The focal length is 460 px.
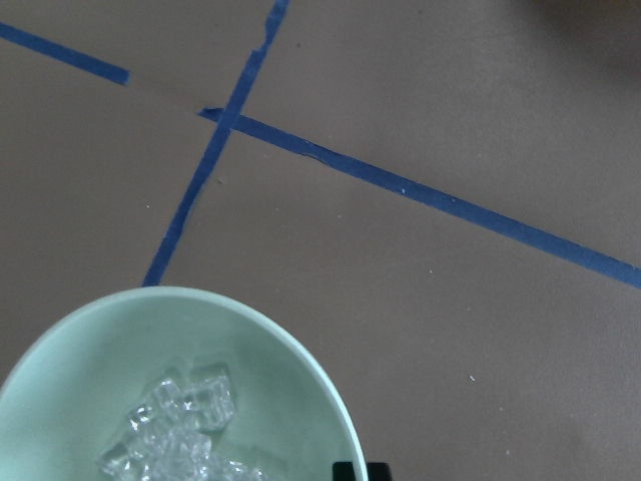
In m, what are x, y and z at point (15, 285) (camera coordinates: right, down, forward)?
(-0.186, 0.028, 0.280)

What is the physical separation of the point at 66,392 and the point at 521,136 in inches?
9.92

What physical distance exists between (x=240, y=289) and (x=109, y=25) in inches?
7.50

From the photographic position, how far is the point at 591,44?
0.852 ft

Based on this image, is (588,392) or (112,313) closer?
(112,313)

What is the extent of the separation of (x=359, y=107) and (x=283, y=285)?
112 mm

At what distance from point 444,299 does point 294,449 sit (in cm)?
11.0

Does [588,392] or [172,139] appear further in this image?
[172,139]

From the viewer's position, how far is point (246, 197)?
0.27m

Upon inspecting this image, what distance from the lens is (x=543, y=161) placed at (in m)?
0.26

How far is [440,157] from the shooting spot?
261 mm

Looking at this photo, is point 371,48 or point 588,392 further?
point 371,48

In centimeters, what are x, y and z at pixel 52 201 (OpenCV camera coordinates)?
(-16.6, -2.3, 28.5)

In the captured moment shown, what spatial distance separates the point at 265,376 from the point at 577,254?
175 mm

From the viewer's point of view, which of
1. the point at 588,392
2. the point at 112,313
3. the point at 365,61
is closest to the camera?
the point at 112,313

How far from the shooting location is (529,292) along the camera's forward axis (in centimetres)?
24.7

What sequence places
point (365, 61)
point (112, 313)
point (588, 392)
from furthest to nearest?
point (365, 61), point (588, 392), point (112, 313)

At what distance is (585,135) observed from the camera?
9.99 inches

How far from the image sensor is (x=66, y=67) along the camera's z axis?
0.30m

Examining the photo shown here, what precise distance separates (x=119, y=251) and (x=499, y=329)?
8.68 inches

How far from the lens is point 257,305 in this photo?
0.859ft

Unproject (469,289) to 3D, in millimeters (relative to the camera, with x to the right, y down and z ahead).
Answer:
(80, 27, 251)

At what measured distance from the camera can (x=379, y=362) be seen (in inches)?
9.89
